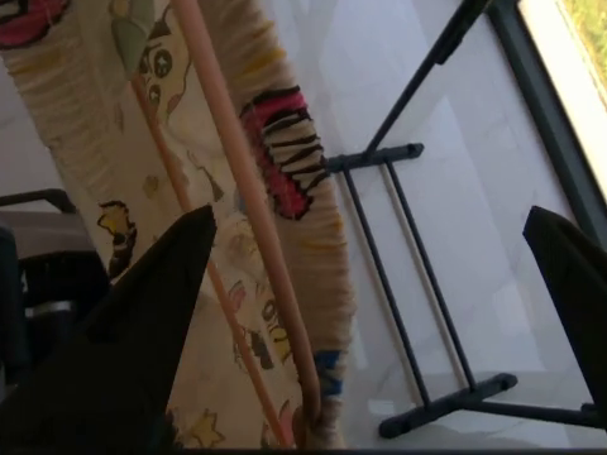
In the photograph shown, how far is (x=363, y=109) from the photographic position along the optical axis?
1140mm

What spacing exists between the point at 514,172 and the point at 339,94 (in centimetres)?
57.0

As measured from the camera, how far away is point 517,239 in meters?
1.11

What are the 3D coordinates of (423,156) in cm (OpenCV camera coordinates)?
(34.6, -20.6, 115.1)

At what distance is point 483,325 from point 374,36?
0.89 metres

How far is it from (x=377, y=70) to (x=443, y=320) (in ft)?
2.40

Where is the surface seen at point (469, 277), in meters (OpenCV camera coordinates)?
(0.447, 0.134, 1.059)

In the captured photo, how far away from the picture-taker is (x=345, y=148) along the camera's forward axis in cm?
110.5

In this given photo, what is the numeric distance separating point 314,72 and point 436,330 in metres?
0.78

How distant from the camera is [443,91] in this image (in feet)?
3.98

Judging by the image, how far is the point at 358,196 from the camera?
1.08 m

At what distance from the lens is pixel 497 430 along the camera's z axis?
95.9 cm

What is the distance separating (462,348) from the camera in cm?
100.0

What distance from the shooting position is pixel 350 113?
113.2 cm

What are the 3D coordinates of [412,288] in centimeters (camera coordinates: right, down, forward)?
(28.4, 15.8, 103.4)

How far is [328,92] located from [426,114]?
0.999ft

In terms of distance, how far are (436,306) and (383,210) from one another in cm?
28.7

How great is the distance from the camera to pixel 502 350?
1012mm
